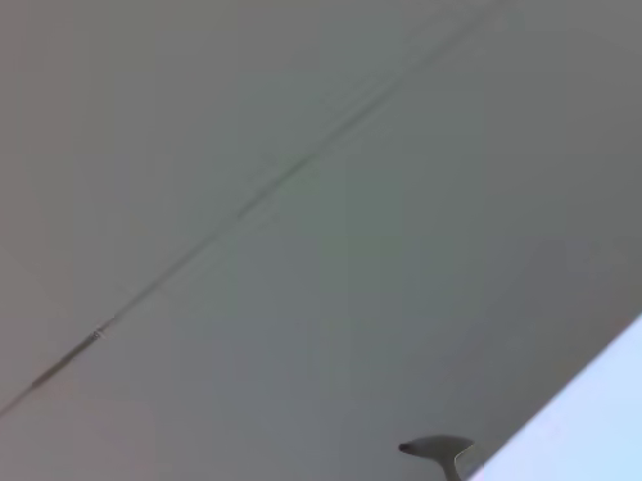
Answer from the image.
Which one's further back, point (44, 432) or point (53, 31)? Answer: Probably point (44, 432).
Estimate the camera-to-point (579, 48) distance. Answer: 510 millimeters or so.
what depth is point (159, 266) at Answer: 420 millimeters, roughly.
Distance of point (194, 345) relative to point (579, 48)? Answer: My estimate is 311 millimeters.
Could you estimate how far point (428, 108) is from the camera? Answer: 466 millimeters, roughly.
